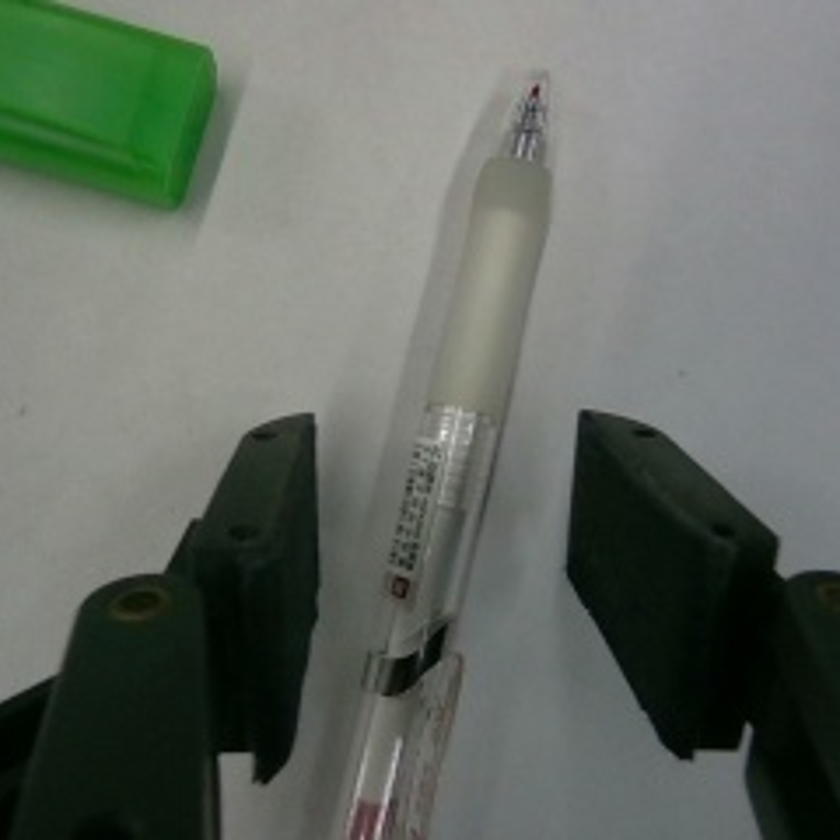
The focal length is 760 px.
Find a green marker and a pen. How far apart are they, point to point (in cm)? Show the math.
Green marker: pixel (26, 82), depth ≈ 10.7 cm
Pen: pixel (414, 666), depth ≈ 11.2 cm
Offset in the image plane ≈ 10.1 cm
Depth offset = 11.2 - 10.7 = 0.5 cm
Total distance = √(offset in the image plane² + depth offset²) = √(10.1² + 0.5²) = 10.1 cm
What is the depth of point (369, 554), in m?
0.120
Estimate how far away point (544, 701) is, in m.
0.120
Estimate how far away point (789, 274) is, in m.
0.125
